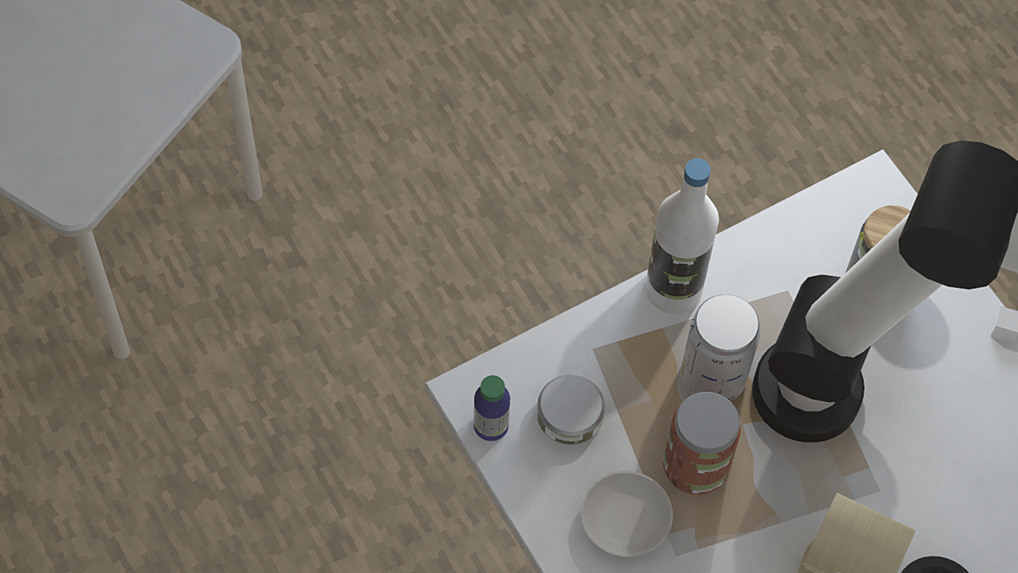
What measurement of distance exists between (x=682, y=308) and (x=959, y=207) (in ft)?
2.074

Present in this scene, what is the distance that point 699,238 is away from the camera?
250.2cm

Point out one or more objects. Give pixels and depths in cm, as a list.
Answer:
- bottle [683,243]: 250.6 cm

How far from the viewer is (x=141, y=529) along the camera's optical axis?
334.4 cm

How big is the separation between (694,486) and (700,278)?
0.888ft

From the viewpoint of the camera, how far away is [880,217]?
8.468 ft

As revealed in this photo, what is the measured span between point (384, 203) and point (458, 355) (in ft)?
1.087

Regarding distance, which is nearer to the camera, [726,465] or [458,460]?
[726,465]

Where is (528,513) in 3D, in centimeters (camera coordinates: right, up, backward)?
(2.4, -28.1, -253.4)

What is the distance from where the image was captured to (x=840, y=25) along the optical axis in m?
3.852

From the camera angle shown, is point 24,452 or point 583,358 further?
point 24,452

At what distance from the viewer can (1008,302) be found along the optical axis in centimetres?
358.0

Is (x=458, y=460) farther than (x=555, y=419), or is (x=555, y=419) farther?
(x=458, y=460)

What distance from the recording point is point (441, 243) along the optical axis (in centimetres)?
361.0

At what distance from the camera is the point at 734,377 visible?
253.8 centimetres

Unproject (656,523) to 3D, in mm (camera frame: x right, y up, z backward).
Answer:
(182, -293, -2523)

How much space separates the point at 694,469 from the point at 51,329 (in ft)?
4.778

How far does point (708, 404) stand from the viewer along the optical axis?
2.456 meters
